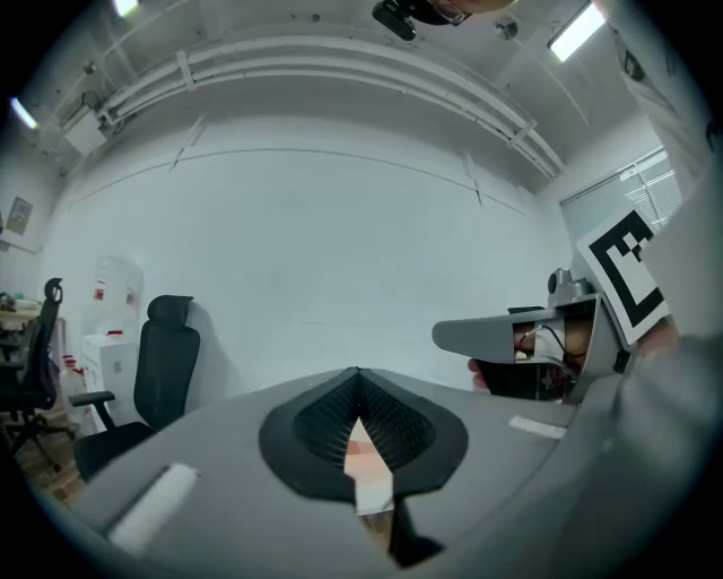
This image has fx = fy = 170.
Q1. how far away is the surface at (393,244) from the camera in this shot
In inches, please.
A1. The surface at (393,244) sits about 36.7 in away.

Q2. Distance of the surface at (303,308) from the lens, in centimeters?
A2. Looks like 77.8 cm.

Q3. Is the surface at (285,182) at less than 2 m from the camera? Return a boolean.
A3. true

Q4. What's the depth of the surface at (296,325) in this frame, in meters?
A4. Roughly 0.759 m.

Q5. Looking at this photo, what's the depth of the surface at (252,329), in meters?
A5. Looks like 0.711 m.

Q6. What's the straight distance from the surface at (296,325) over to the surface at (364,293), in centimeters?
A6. Just about 36.2 cm.

